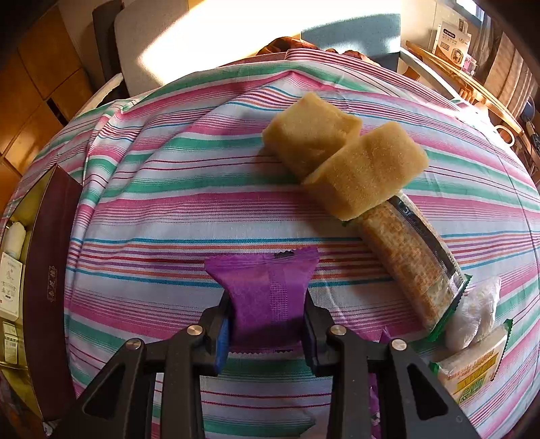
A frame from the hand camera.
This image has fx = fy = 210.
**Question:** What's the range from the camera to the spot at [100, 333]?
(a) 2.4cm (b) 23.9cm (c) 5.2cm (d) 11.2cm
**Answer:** (d)

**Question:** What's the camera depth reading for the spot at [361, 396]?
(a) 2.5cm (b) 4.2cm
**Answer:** (b)

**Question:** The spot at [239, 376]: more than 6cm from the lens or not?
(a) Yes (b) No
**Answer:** (a)

